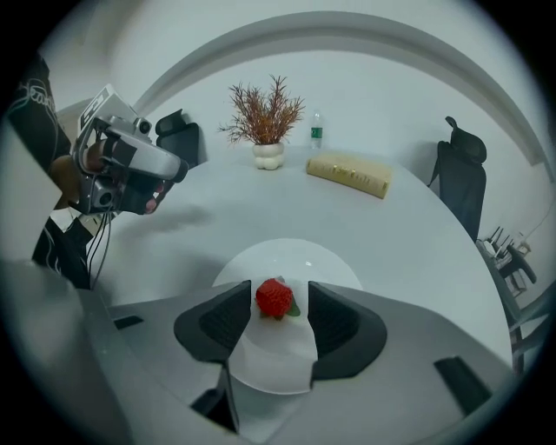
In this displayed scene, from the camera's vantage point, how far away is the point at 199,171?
49.0 centimetres

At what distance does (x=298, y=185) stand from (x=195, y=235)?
246 mm

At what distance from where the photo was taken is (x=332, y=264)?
0.137 m

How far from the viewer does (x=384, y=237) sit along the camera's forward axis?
169 millimetres

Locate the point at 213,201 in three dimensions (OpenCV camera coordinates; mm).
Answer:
(-151, -45, 284)

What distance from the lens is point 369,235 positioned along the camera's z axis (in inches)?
6.87

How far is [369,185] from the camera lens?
10.15 inches

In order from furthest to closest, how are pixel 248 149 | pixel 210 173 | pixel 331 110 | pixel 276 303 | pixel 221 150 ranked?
pixel 221 150 > pixel 248 149 > pixel 331 110 > pixel 210 173 > pixel 276 303

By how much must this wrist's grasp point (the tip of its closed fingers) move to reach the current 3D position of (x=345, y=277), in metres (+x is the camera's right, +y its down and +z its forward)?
(0.077, 0.007, 0.016)

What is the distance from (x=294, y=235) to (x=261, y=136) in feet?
1.058

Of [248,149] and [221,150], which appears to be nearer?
[248,149]

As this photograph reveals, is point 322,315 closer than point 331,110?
Yes

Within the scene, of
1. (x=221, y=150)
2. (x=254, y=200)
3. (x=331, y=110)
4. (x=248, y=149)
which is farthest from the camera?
(x=221, y=150)

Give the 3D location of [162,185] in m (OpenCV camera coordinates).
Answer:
(-0.135, -0.041, 0.121)

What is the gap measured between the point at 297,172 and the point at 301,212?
0.206 metres

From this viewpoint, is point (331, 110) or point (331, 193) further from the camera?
point (331, 110)

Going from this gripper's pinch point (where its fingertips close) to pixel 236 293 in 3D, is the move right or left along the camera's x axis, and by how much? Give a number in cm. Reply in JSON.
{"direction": "left", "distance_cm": 1.9}

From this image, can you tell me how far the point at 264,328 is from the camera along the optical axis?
95 millimetres

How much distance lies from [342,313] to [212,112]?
1200mm

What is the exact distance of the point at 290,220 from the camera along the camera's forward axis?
21.4cm

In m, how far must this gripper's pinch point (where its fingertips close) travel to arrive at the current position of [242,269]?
0.046

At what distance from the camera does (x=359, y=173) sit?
26.6 cm

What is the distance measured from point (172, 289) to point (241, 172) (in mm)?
385

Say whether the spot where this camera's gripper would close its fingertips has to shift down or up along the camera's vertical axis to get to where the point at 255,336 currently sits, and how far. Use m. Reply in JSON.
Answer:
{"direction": "down", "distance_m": 0.046}

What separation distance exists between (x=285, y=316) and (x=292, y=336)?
0.018 m

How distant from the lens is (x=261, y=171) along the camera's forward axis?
1.351ft

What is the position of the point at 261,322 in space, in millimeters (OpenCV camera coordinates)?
(-15, 91, 99)
